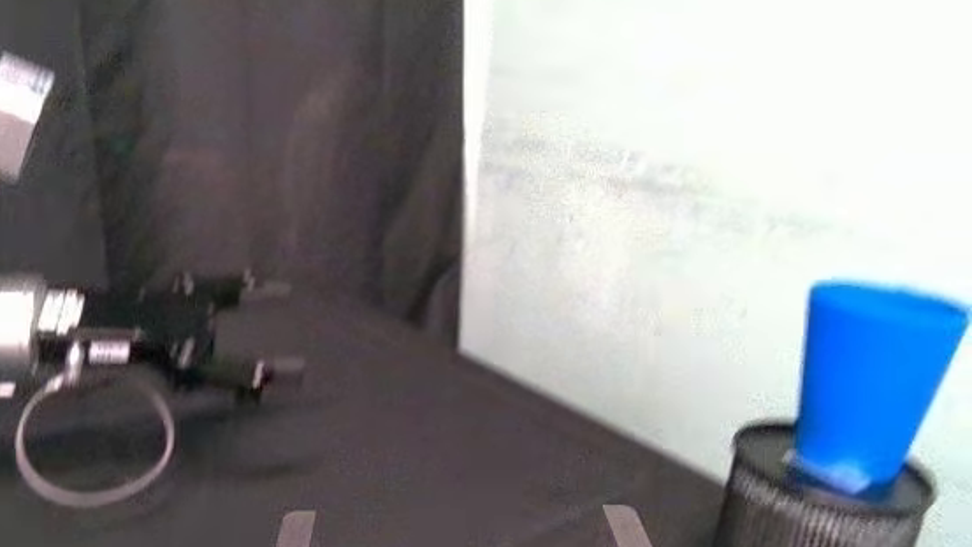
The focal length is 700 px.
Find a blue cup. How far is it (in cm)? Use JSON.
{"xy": [879, 343], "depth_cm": 28.7}
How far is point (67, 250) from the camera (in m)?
0.78
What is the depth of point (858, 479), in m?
0.31
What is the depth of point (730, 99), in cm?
72.1
